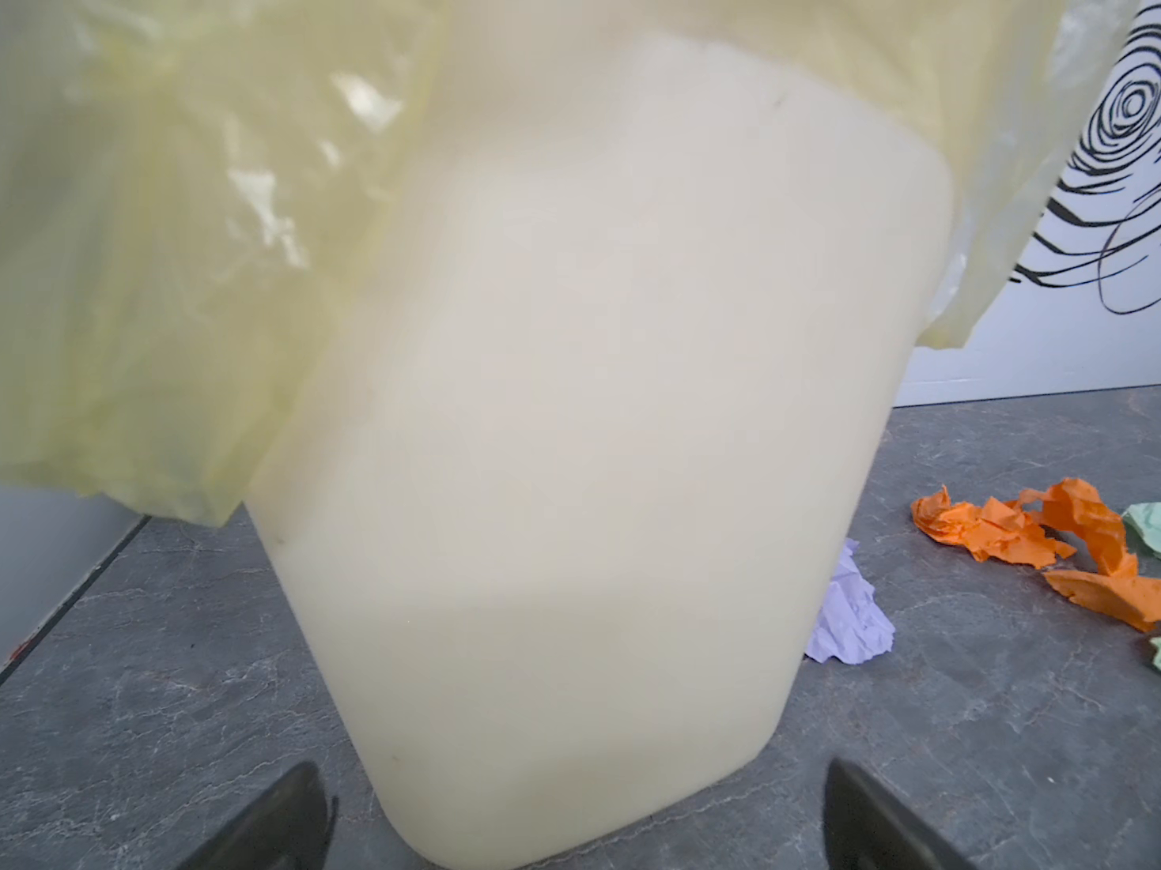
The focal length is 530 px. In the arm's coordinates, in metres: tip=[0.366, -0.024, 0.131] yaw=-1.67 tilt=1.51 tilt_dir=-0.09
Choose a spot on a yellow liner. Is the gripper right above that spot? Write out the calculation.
Yellow liner: pixel (152, 287)
Where the gripper would land: below the image
Error right in the image ≈ -0.048 m
Error up in the image ≈ 0.009 m
Image right, in the arm's axes = (cos(yaw), sin(yaw)) = (cos(-1.67), sin(-1.67)) = (-0.099, -0.995)
Image up, in the arm's axes = (-sin(yaw), cos(yaw)) = (0.995, -0.099)
Move = error right × image right + error up × image up = -0.048 × (-0.099, -0.995) + 0.009 × (0.995, -0.099) = (0.014, 0.047) m
Goal = tip + move = (0.366, -0.024) + (0.014, 0.047) = (0.380, 0.023) m
Length of the move = √(0.014² + 0.047²) = 0.049 m
Lined up (within 0.02 m)? 0.049 ≥ 0.02, so no
